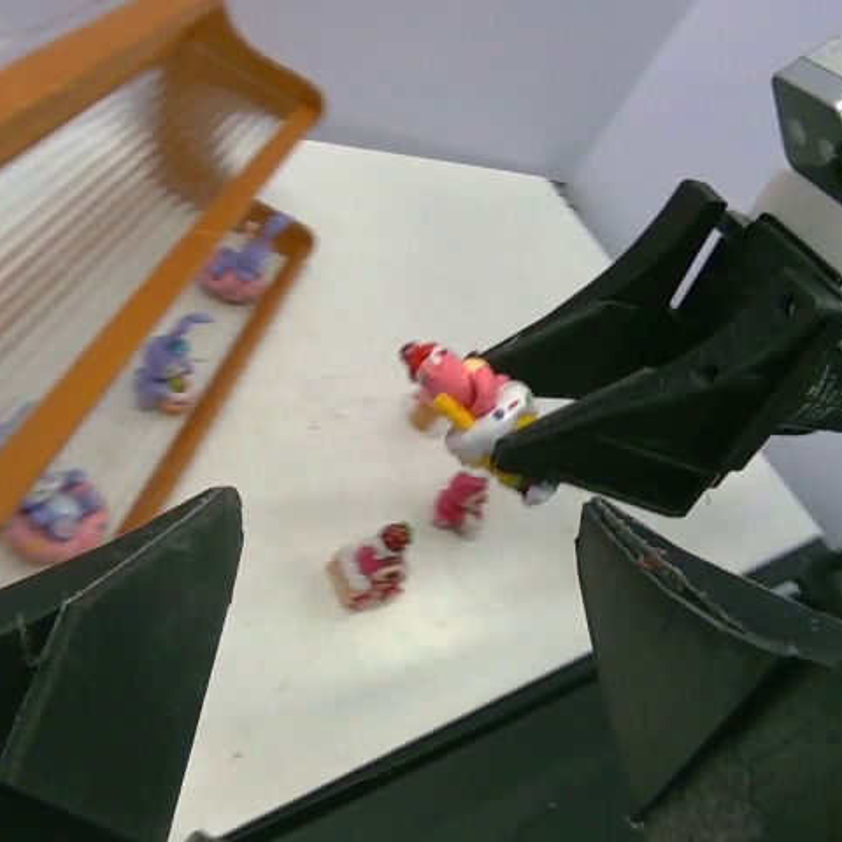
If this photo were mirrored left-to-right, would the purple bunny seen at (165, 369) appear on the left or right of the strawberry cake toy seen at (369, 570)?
Right
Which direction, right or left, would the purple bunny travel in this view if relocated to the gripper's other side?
Right
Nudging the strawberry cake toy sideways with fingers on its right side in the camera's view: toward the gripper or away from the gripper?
Away from the gripper
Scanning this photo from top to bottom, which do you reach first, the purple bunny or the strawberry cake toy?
The purple bunny
